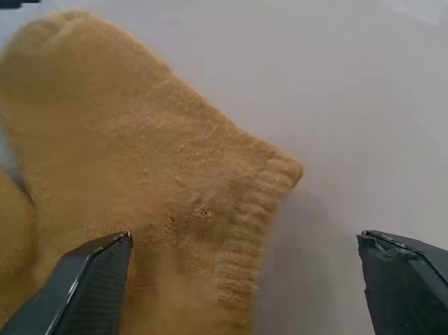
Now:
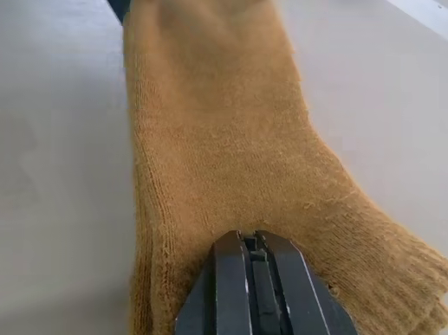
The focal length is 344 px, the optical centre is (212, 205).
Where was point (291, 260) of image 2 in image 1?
on the gripper
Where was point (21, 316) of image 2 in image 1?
out of view
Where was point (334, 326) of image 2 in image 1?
on the gripper
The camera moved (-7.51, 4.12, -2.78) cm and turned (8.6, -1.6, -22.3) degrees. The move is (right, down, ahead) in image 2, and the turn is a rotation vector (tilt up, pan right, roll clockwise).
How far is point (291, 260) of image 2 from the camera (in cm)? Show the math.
In image 1: it moves with the camera, so can't triangulate
Estimated depth ~ 7.5 cm
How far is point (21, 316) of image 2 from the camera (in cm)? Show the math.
In image 1: out of view, so can't triangulate
Estimated depth ~ 9.0 cm
